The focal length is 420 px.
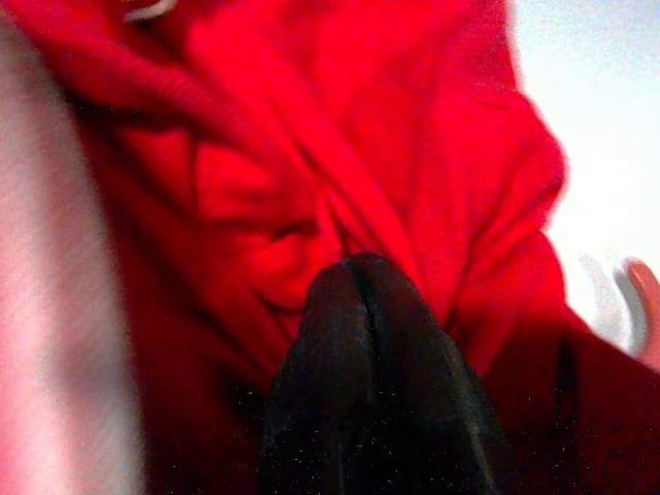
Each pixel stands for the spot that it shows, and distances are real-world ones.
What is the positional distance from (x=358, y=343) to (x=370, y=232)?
0.039 meters

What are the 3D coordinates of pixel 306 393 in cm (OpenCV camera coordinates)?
(-0.3, 2.2, 6.1)

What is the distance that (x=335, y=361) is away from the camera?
0.207 ft

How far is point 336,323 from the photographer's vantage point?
69 millimetres

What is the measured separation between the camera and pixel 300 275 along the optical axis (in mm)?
91

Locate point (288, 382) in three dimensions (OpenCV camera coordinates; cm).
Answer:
(-0.6, 2.1, 6.4)

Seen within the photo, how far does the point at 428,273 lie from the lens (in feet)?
0.316

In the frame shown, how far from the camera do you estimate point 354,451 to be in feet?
0.183

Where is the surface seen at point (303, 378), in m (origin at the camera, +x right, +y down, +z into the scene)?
(-0.004, 0.020, 0.063)

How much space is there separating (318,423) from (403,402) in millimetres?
13

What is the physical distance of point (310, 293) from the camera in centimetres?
8.1

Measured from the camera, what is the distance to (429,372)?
6.2 centimetres

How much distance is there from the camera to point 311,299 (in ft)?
0.255

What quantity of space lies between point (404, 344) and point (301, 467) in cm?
2.4

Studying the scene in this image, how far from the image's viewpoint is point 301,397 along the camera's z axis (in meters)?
0.061
